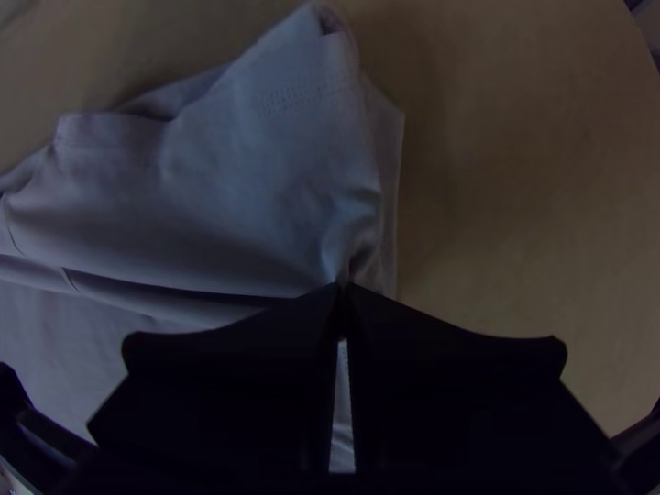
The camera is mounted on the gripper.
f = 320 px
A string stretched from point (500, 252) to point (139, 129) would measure 17.7 centimetres.
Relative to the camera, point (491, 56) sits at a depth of 12.7 centimetres.
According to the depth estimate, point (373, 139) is 12.0 centimetres from the camera.
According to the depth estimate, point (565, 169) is 12.7 centimetres from the camera.
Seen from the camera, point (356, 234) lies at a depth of 11.4 centimetres.
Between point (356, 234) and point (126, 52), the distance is 17.5 centimetres.
